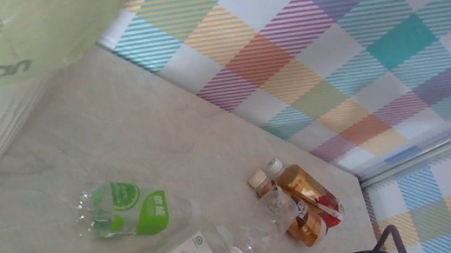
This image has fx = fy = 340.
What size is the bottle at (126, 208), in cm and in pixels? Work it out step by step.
Physical size ≈ 15.4 cm
Endpoints: (78, 211), (198, 205)
Size in the image = √((198 − 78)² + (211 − 205)²) = 120 px
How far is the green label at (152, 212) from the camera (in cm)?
40.5
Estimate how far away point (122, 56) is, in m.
0.574
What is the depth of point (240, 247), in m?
0.495
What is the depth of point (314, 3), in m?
0.514
